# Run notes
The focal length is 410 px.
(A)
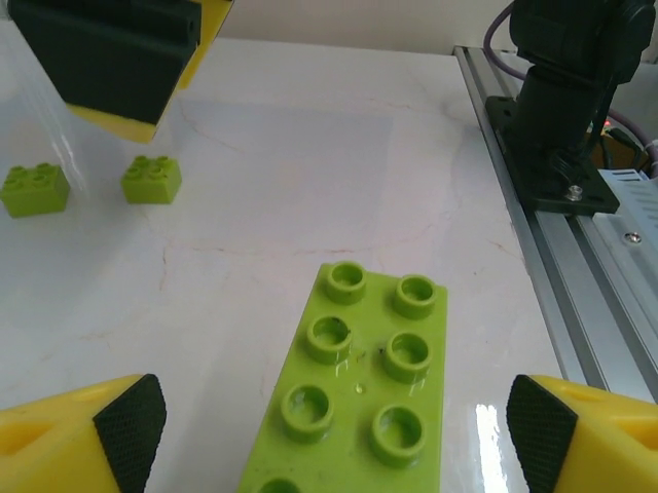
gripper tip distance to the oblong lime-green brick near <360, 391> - 0.7 inches
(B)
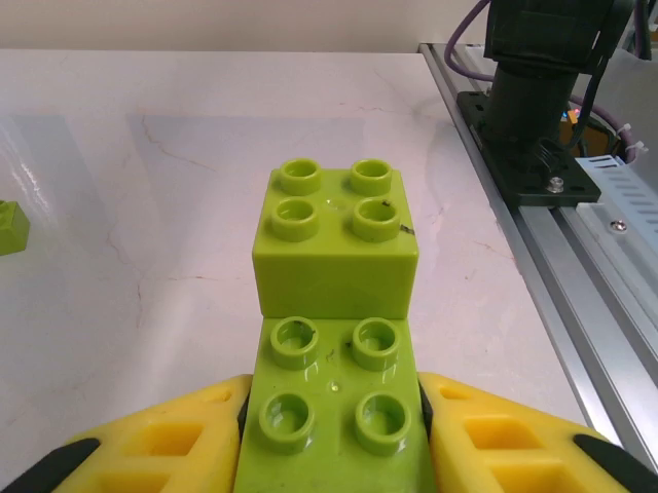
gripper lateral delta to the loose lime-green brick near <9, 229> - 7.9 inches to the left
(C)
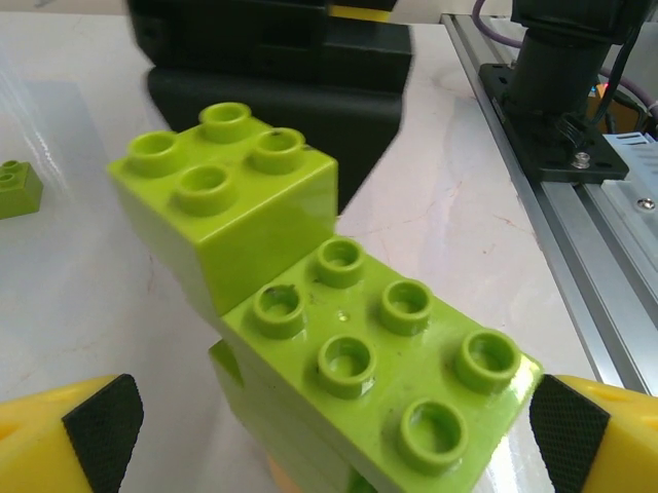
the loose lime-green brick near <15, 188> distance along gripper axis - 6.5 inches
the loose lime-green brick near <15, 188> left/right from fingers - 7.6 inches to the left
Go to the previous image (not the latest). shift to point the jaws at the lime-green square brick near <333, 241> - 0.0 inches to the left, then 1.6 inches up
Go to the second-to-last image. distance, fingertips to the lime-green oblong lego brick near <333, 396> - 0.9 inches
